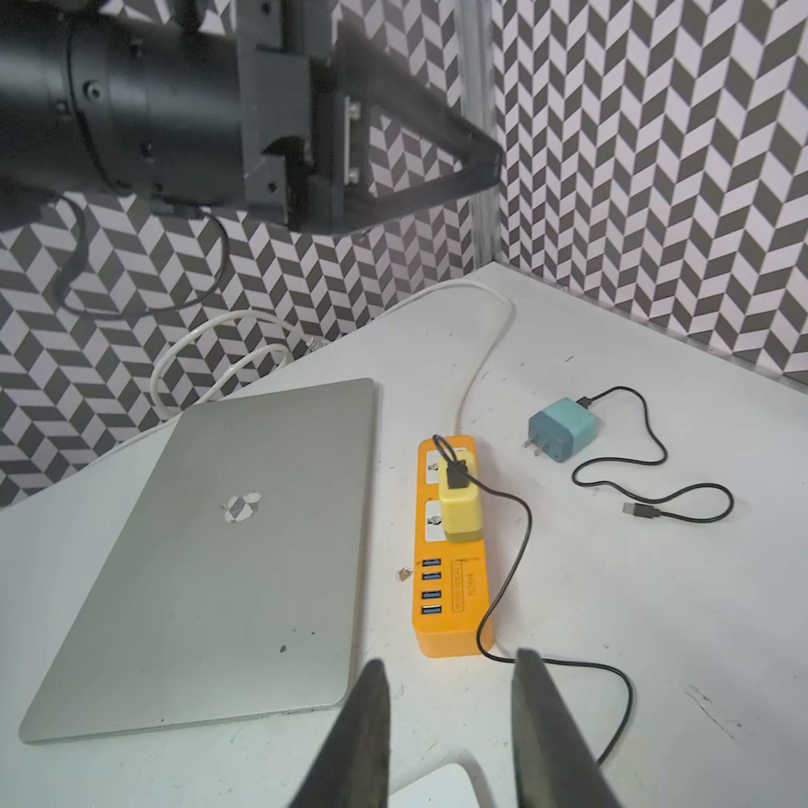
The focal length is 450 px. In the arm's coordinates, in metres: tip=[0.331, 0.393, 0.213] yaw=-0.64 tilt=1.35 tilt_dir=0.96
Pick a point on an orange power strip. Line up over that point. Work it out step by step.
Orange power strip: at (451, 601)
Going straight down, the gripper lands: below the picture
Offset right in the picture: about 0.008 m
Offset up in the picture: about 0.113 m
Picture right, in the arm's axes = (cos(yaw), sin(yaw)) = (cos(-0.64), sin(-0.64)) = (0.802, -0.597)
Picture up, in the arm's axes = (-sin(yaw), cos(yaw)) = (0.597, 0.802)
Move = offset right * picture right + offset up * picture up = 0.008 * (0.802, -0.597) + 0.113 * (0.597, 0.802) = (0.074, 0.086) m
New position = tip + move = (0.331, 0.393) + (0.074, 0.086) = (0.405, 0.479) m
Length of the move = sqrt(0.074^2 + 0.086^2) = 0.113 m
Already lined up (within 0.02 m)? 0.113 >= 0.02, so no
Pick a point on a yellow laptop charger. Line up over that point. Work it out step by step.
Yellow laptop charger: at (461, 506)
Going straight down, the gripper lands: below the picture
Offset right in the picture: about 0.020 m
Offset up in the picture: about 0.168 m
Picture right, in the arm's axes = (cos(yaw), sin(yaw)) = (cos(-0.64), sin(-0.64)) = (0.802, -0.597)
Picture up, in the arm's axes = (-sin(yaw), cos(yaw)) = (0.597, 0.802)
Move = offset right * picture right + offset up * picture up = 0.020 * (0.802, -0.597) + 0.168 * (0.597, 0.802) = (0.116, 0.123) m
New position = tip + move = (0.331, 0.393) + (0.116, 0.123) = (0.447, 0.516) m
Length of the move = sqrt(0.116^2 + 0.123^2) = 0.169 m
Already lined up (within 0.02 m)? 0.169 >= 0.02, so no
